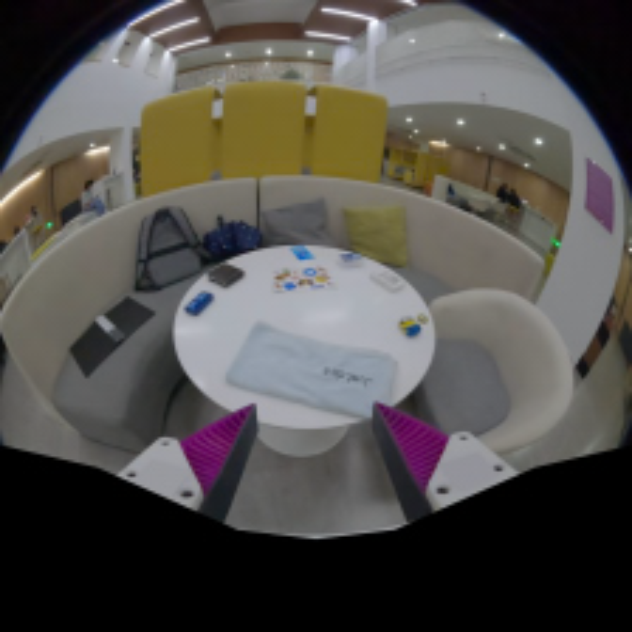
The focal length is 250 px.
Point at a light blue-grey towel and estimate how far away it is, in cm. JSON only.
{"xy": [308, 362], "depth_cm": 58.1}
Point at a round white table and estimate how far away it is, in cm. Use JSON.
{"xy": [221, 320], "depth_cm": 68.4}
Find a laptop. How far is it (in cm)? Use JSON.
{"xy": [114, 337], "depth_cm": 83.9}
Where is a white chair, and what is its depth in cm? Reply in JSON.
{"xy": [512, 354], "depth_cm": 79.7}
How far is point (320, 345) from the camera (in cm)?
62.5
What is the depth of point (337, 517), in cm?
79.2
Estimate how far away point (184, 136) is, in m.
1.115
